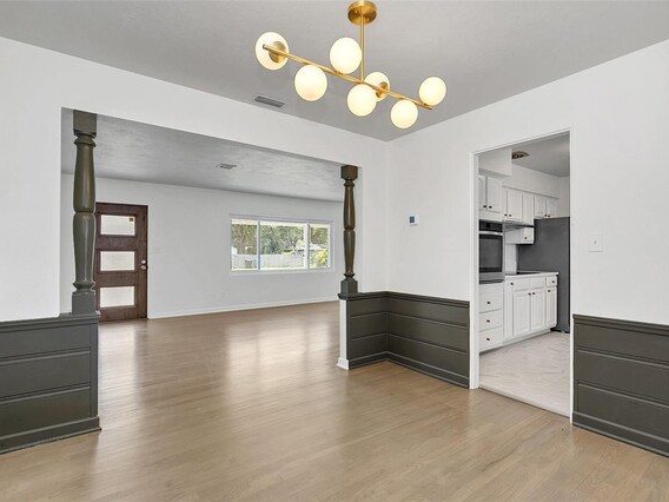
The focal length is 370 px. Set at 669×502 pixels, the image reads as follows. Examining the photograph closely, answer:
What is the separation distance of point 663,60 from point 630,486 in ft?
8.49

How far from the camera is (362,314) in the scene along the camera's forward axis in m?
4.18

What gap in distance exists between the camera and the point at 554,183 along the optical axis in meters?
6.36

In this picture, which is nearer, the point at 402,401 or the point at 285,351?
the point at 402,401

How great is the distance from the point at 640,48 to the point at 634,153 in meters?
0.69

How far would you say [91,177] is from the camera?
271 centimetres

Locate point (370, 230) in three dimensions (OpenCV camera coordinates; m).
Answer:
(0.42, -0.24, 4.33)

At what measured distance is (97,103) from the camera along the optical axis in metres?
2.70

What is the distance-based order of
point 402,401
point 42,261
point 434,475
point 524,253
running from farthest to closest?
point 524,253, point 402,401, point 42,261, point 434,475

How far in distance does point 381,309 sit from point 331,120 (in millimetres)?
2180

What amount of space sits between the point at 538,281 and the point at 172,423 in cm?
508

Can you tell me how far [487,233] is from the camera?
14.7 feet

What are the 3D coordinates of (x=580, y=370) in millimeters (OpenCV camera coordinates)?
(1830, 891, 2744)

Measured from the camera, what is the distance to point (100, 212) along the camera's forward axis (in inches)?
262

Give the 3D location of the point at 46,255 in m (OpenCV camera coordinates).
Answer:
(-1.97, 0.03, 2.52)

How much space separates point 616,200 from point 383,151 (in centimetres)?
249

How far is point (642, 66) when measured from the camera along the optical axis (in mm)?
2465

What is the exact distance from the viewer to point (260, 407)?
3.04 metres

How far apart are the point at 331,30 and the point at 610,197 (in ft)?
7.33

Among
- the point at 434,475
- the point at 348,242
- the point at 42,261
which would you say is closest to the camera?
the point at 434,475

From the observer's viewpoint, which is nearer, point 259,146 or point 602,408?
point 602,408

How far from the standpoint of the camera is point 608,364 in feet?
8.54
